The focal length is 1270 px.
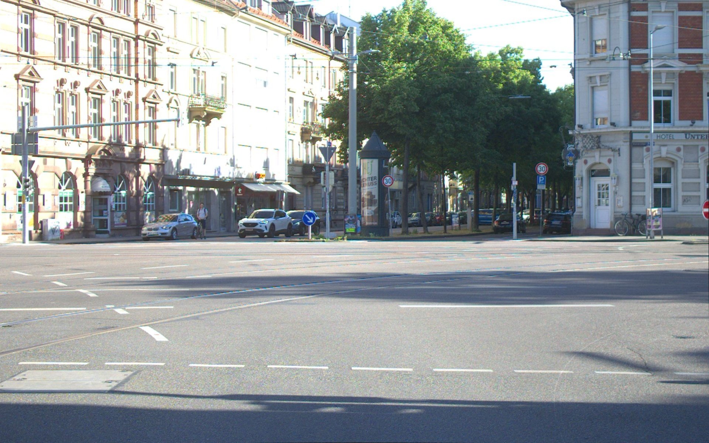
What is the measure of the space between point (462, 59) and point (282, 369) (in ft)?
198

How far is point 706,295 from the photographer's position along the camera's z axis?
18.9 meters

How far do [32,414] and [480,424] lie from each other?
9.71 feet

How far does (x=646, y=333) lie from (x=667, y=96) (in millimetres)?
45522

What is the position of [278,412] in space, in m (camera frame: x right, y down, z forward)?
(-0.51, 1.35, 8.80)

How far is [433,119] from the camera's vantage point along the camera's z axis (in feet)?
227

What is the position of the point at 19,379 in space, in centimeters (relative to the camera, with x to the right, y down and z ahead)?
(-265, 129, 1006)

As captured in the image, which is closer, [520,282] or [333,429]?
[333,429]

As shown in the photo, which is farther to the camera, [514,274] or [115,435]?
[514,274]

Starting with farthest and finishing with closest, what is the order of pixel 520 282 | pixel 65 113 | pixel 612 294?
pixel 65 113
pixel 520 282
pixel 612 294

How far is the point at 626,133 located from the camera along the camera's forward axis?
190 feet

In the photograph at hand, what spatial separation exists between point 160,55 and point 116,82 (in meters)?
5.63

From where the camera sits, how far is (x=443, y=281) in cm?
2159

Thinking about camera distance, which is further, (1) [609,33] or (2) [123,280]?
(1) [609,33]

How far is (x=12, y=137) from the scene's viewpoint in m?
59.1

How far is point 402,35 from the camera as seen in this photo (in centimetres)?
6792

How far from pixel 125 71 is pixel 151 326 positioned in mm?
58286

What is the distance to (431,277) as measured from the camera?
75.1 ft

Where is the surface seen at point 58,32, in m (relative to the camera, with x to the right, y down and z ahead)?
(-14.75, -9.19, 63.46)

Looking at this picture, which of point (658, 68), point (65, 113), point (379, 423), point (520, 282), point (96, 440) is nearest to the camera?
point (96, 440)

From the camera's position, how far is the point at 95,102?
67.5 m

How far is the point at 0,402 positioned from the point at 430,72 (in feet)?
203

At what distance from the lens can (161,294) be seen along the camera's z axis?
18.9 meters
